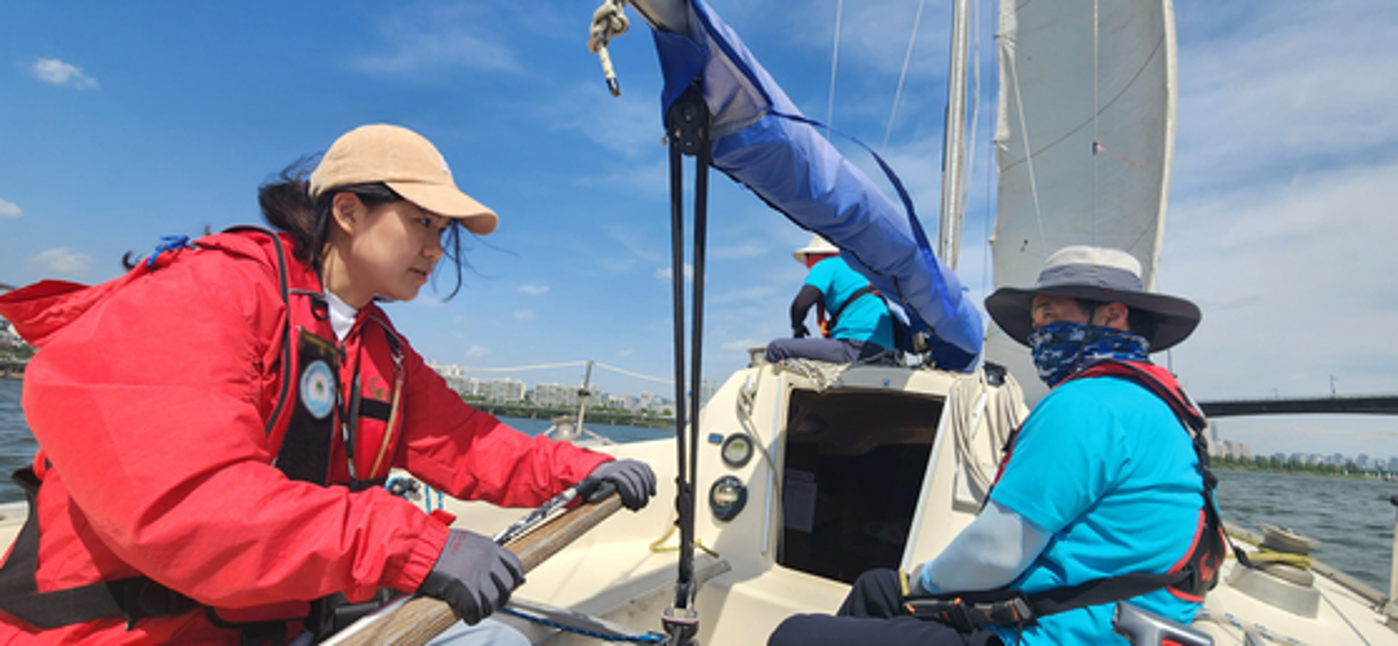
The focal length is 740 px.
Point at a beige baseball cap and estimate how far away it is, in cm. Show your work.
Position in the image: (399, 174)
Edges: (331, 146), (497, 216)
Size in pixels = sqrt((497 - 331)**2 + (216 - 146)**2) = 180 px
True size ~ 24.7 cm
Depth = focal length * true size / size in pixels = 740 * 24.7 / 180 = 101.5 cm
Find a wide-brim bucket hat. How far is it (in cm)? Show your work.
Position in the image: (1096, 286)
Edges: (988, 296), (1198, 309)
Size in pixels = sqrt((1198 - 988)**2 + (309 - 296)**2) = 210 px
True size ~ 37.9 cm
Depth = focal length * true size / size in pixels = 740 * 37.9 / 210 = 133.6 cm
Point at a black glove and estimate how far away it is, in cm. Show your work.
Position in the image: (472, 577)
Edges: (419, 587), (522, 569)
Size in pixels = sqrt((522 - 419)**2 + (587 - 569)**2) = 105 px
True size ~ 12.2 cm
Depth = focal length * true size / size in pixels = 740 * 12.2 / 105 = 86.0 cm
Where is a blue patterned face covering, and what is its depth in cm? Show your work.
Position in the image: (1081, 349)
Edges: (1033, 351), (1148, 344)
Size in pixels = sqrt((1148 - 1033)**2 + (351 - 344)**2) = 115 px
True size ~ 20.4 cm
Depth = focal length * true size / size in pixels = 740 * 20.4 / 115 = 131.3 cm
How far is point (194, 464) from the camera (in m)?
0.737
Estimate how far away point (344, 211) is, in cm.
103.6
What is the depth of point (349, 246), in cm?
105.4
